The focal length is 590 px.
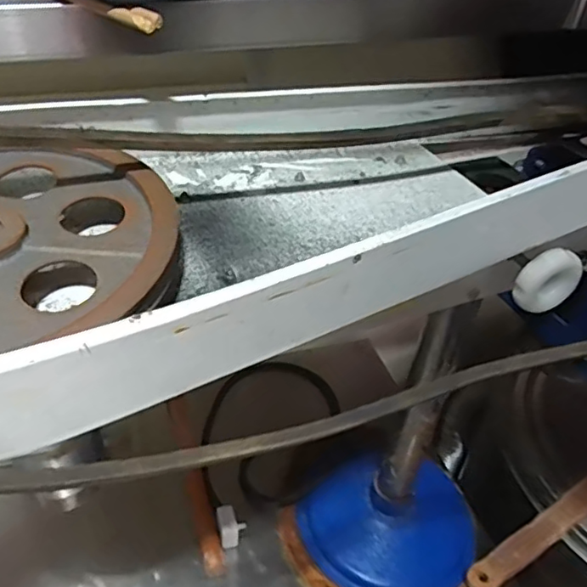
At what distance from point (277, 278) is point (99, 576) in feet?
2.07

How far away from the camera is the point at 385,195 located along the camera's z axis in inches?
18.92

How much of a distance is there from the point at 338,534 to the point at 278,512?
0.09 m

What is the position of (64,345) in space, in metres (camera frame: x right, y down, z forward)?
(-0.103, 0.022, 0.260)

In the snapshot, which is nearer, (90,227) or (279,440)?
(279,440)

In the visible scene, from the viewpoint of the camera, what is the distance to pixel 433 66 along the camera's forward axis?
622 mm

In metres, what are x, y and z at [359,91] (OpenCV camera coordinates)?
(0.055, -0.178, 0.508)

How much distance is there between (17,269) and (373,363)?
79.0cm

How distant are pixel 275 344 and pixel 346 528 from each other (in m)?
0.56

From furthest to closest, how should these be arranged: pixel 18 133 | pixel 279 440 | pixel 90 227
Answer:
pixel 90 227, pixel 18 133, pixel 279 440

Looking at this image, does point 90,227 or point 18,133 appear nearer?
point 18,133

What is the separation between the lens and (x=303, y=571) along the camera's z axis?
31.26 inches

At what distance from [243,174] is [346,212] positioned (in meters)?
0.10

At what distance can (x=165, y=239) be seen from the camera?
1.149 ft

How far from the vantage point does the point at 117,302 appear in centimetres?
31.4

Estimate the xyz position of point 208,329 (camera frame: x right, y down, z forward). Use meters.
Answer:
(-0.044, 0.016, 0.298)

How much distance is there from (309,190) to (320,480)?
0.51m

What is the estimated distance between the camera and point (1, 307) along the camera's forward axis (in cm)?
31.3

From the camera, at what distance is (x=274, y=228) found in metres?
0.43

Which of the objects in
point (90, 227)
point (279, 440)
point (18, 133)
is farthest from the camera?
point (90, 227)

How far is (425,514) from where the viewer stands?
843 millimetres

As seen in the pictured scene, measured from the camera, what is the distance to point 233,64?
77.0 centimetres
